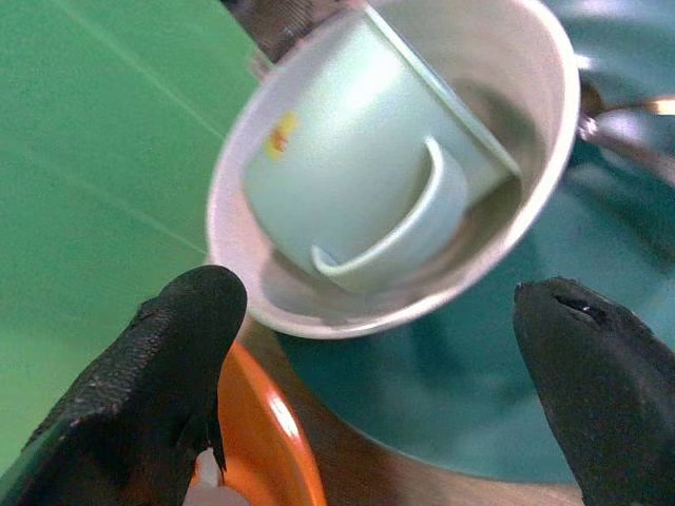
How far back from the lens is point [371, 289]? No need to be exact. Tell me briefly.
Looks like 15 centimetres.

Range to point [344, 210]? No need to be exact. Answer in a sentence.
Point [344, 210] sits about 15 centimetres away.

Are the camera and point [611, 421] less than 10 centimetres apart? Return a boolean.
true

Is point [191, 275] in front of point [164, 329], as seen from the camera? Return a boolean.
false

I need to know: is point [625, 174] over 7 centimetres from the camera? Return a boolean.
true

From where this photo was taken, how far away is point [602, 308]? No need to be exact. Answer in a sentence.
Its depth is about 8 centimetres.

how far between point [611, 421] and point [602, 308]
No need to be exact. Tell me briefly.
Approximately 2 centimetres.

